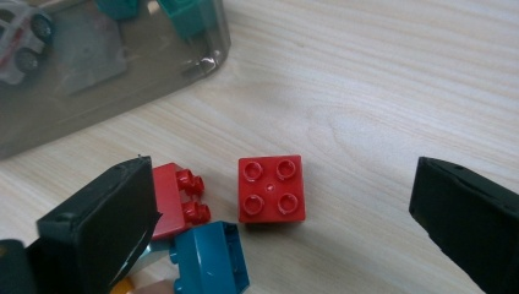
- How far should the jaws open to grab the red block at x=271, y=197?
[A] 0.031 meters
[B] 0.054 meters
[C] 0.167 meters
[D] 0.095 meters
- A
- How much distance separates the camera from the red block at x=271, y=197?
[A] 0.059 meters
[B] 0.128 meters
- B
